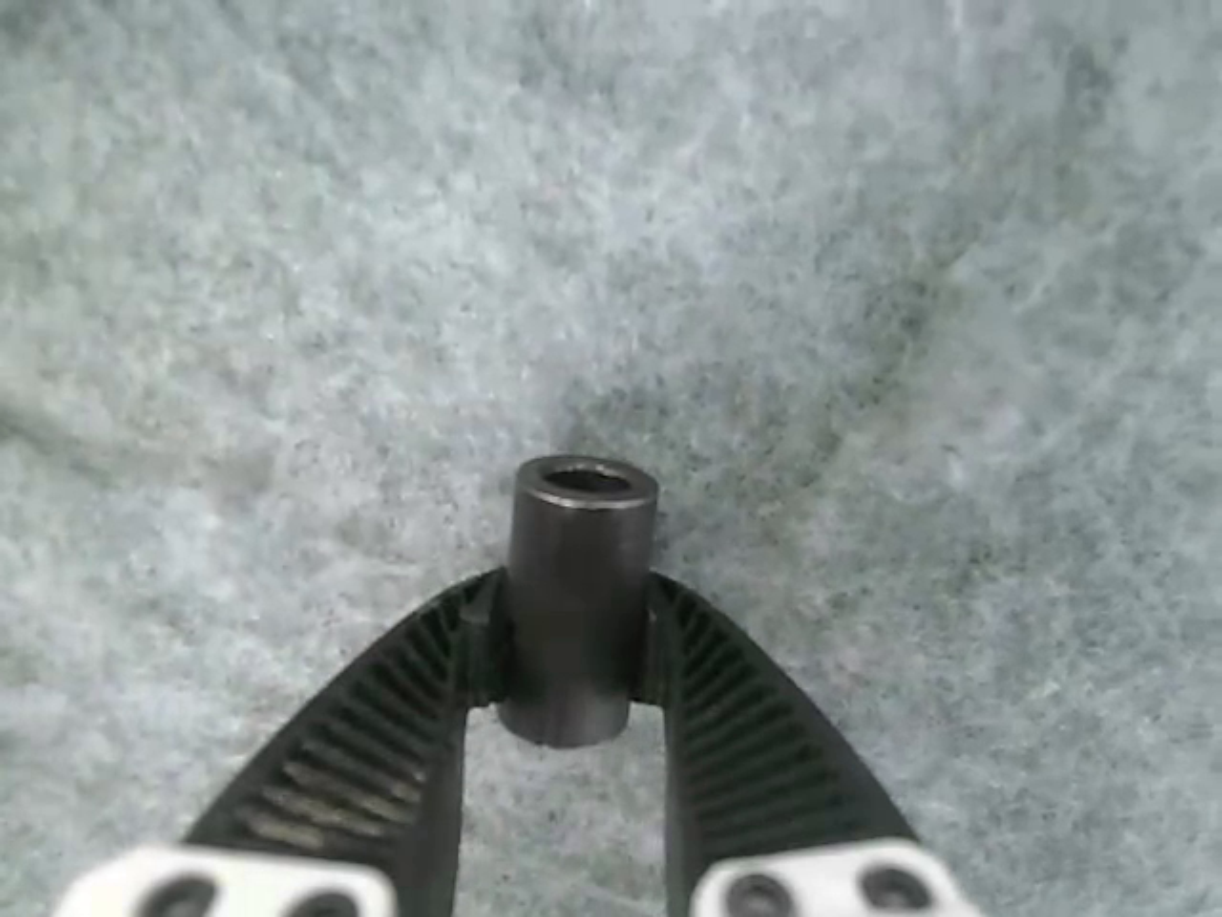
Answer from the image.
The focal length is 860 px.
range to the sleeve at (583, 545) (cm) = 10.6
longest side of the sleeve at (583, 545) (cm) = 3.9
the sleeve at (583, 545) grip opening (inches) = 0.7
